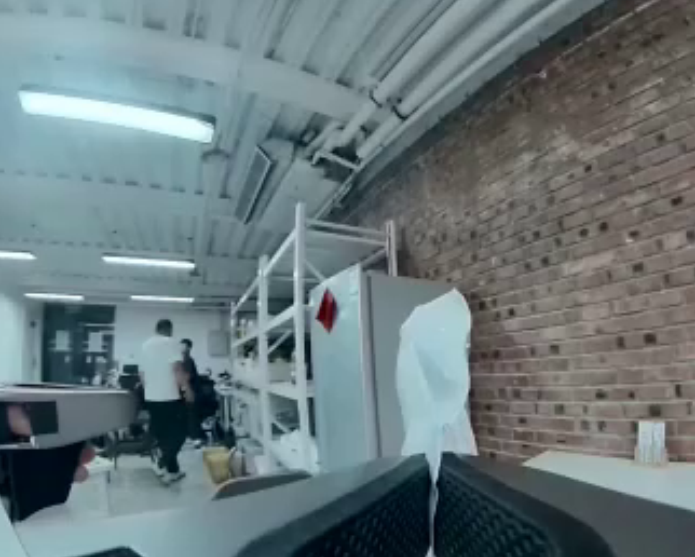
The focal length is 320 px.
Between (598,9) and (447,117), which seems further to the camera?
(447,117)

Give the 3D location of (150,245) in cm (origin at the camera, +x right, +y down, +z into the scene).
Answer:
(-281.9, -47.4, 458.9)

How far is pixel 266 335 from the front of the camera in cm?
242.8

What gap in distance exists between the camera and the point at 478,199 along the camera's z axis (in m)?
1.472

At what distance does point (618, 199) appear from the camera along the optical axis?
2.804ft

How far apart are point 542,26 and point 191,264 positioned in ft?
14.364

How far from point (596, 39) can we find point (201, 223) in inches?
160.84

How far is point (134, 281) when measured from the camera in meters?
4.775

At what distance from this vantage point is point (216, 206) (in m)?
3.477

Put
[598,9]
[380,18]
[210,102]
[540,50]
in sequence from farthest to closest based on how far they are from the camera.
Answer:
1. [210,102]
2. [380,18]
3. [540,50]
4. [598,9]

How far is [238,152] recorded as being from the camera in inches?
108.01

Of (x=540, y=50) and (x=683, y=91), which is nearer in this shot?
(x=683, y=91)

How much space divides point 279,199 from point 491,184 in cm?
193.8

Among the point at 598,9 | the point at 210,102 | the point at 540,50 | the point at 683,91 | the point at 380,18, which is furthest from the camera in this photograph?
the point at 210,102

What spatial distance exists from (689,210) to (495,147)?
92.4 cm

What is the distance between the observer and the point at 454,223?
5.299 ft

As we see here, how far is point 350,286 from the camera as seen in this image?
126.0 centimetres

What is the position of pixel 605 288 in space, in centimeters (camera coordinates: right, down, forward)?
(86.4, 2.8, 88.4)

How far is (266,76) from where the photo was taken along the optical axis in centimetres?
180.5

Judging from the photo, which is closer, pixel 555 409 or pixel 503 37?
pixel 555 409

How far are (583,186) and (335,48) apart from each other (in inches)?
62.55

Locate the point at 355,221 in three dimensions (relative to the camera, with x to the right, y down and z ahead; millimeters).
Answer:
(52, -460, 2660)

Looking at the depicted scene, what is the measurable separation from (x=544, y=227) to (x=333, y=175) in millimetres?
1694
